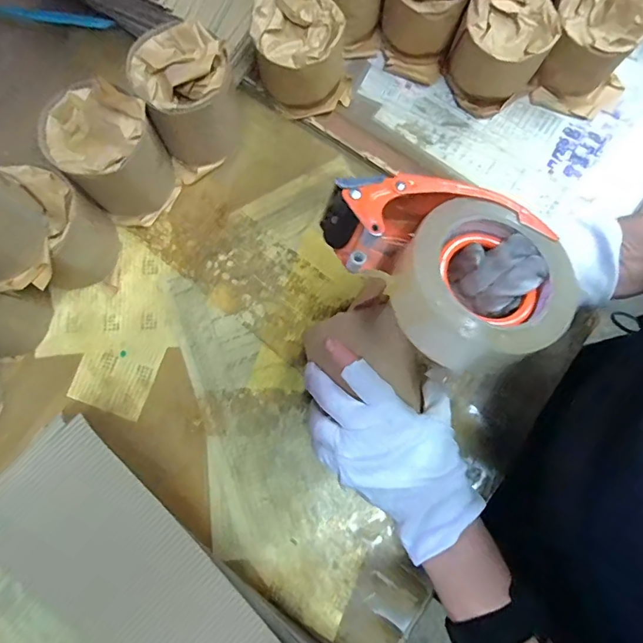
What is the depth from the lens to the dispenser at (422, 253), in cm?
33.2
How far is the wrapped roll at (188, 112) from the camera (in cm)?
48.3
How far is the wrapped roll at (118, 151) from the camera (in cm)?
47.0
